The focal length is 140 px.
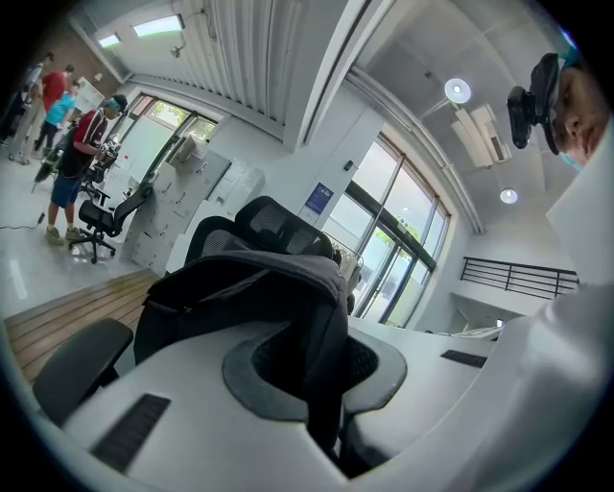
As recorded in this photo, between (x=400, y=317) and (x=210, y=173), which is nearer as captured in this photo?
(x=210, y=173)

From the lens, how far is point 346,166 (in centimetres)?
234.2

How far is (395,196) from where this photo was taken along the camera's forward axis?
2.987m

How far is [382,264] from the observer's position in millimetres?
3024

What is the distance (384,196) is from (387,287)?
82.21 inches

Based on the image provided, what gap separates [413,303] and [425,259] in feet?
4.119

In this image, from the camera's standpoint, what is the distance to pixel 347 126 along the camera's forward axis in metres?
2.364

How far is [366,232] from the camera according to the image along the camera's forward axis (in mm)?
2854

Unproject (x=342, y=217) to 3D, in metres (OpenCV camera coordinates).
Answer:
(0.648, -0.490, 2.682)

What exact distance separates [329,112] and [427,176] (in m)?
3.055

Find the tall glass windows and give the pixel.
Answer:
[402,225]

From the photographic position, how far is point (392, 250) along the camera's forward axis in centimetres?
306.6

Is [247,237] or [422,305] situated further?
[422,305]

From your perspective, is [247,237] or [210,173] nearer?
[247,237]

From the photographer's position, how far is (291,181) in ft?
7.037

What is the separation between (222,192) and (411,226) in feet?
12.911

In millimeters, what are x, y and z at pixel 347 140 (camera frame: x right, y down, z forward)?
(758, -1948, 2372)

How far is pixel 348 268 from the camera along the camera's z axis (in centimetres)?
224.8
